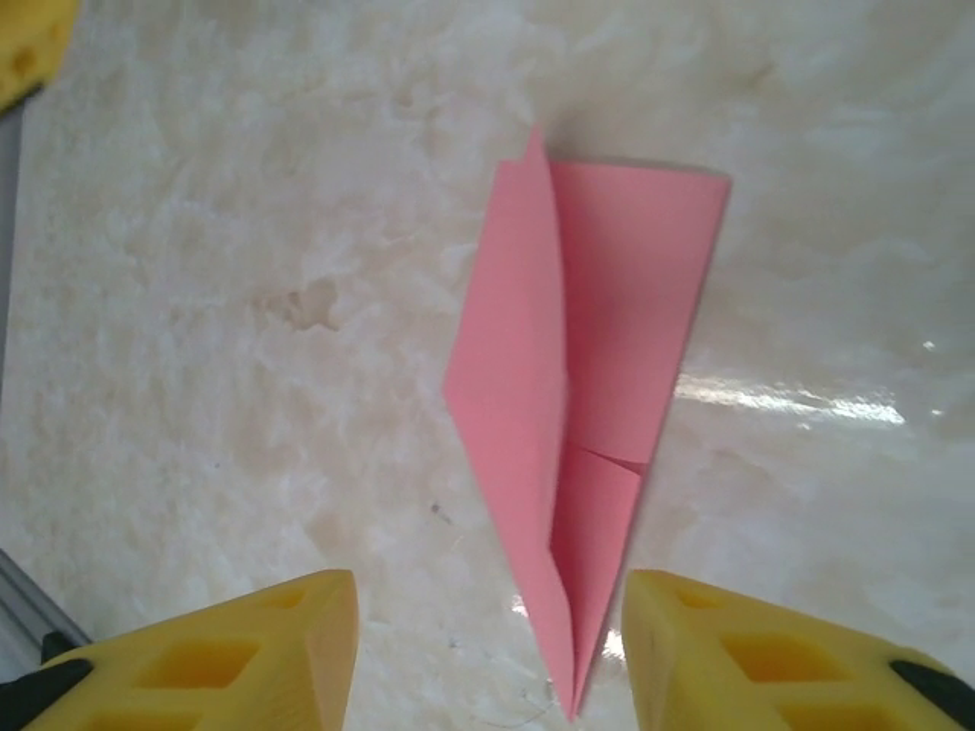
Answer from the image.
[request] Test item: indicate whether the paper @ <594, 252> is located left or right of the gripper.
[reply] Confirmed: right.
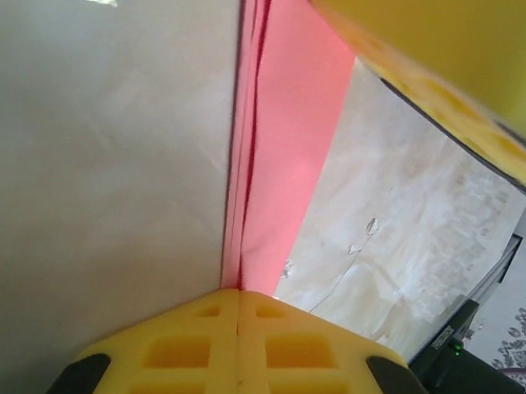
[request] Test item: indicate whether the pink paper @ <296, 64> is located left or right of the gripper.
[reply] Confirmed: right.
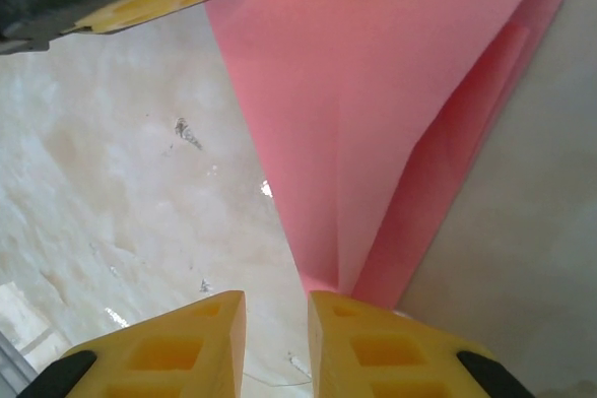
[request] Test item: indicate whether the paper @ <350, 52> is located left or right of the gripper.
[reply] Confirmed: right.
